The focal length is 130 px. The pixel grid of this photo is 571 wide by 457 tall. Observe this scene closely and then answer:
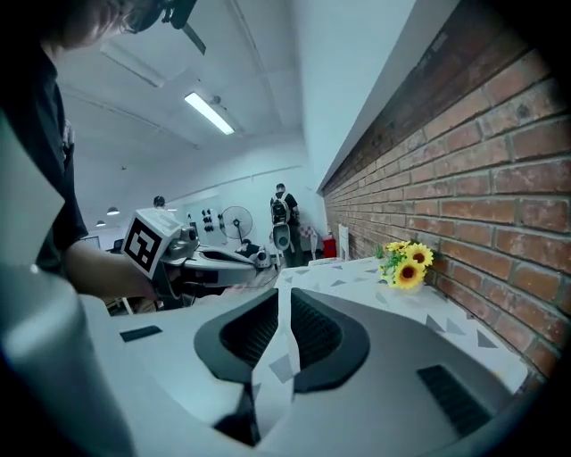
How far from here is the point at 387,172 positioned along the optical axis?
52.7 cm

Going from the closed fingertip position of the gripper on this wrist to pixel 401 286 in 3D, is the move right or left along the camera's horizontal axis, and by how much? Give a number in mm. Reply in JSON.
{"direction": "right", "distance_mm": 346}

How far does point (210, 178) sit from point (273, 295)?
398.3 cm

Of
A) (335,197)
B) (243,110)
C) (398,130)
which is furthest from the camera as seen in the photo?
(243,110)

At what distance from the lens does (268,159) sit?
2974 millimetres

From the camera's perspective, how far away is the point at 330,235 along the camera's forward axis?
237.2 centimetres

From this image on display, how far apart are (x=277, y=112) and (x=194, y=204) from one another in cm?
327.1

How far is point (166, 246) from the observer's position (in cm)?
13.7

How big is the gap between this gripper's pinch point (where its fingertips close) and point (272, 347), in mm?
300

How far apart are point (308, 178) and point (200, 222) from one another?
3199mm

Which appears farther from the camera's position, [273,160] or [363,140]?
[273,160]

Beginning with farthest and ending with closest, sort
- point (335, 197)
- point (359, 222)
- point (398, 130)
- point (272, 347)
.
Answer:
point (335, 197), point (359, 222), point (398, 130), point (272, 347)

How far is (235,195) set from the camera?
322.0cm

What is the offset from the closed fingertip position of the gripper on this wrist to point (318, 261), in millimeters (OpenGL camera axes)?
(370, -381, -1422)

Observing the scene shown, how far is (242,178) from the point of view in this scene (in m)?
3.129

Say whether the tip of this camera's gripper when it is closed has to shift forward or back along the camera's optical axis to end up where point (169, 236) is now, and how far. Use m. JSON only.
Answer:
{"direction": "forward", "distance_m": 0.030}

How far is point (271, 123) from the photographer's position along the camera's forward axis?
271.6 centimetres

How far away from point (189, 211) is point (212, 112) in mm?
2921

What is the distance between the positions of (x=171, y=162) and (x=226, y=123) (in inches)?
114.61

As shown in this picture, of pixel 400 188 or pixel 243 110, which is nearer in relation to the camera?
pixel 400 188

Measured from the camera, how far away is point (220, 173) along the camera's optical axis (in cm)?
318.9

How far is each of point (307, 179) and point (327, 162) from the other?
1781 millimetres

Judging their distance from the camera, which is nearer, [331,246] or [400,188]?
[400,188]

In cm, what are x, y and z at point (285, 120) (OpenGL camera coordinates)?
(-4.3, 229.2, -252.0)

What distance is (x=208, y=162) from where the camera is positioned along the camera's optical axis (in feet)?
10.480

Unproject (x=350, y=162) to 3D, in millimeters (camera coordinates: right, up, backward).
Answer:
(506, 498, -972)

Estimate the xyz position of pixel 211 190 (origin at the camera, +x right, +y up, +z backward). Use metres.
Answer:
(-2.016, 0.923, -3.302)
